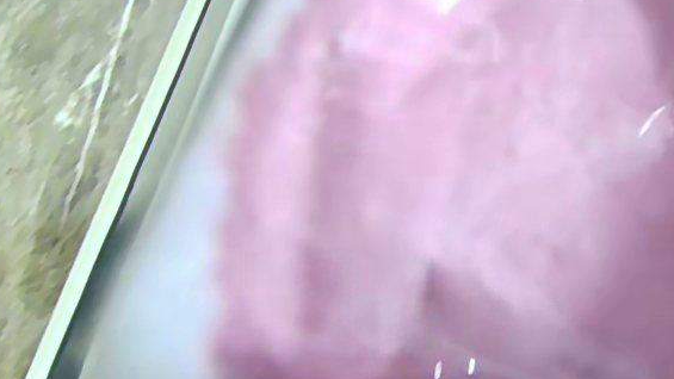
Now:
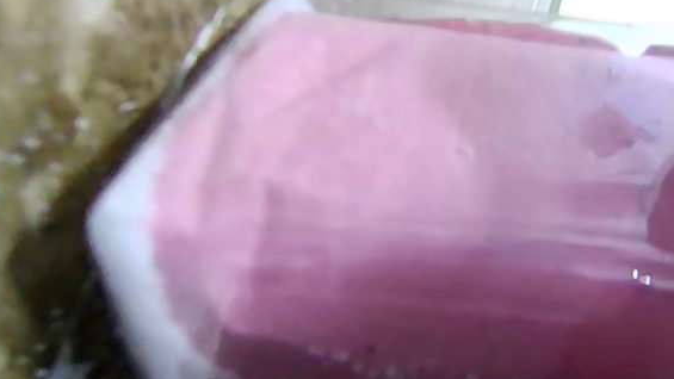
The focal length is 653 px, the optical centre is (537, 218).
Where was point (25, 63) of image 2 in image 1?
out of view
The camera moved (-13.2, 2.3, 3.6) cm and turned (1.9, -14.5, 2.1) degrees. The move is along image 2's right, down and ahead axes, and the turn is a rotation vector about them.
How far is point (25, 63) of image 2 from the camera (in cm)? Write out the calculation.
In image 1: out of view, so can't triangulate
Estimated depth ≈ 6.4 cm
